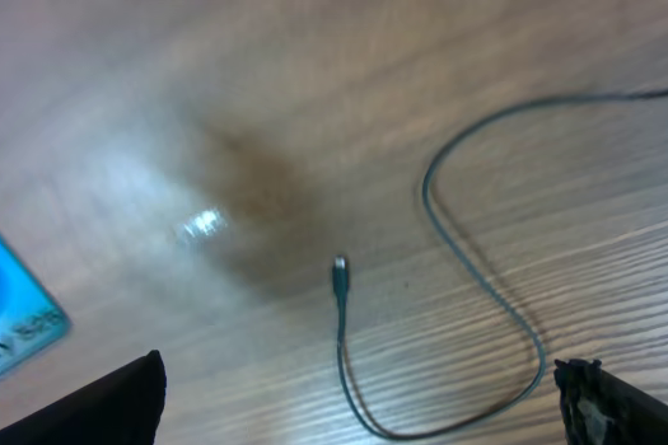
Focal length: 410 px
is the phone at (15, 322) more right than the gripper fingers
[a] No [b] Yes
a
With 5.1 in more along my pointing direction, would I still be short of the phone at (15, 322)?
[a] Yes [b] No
b
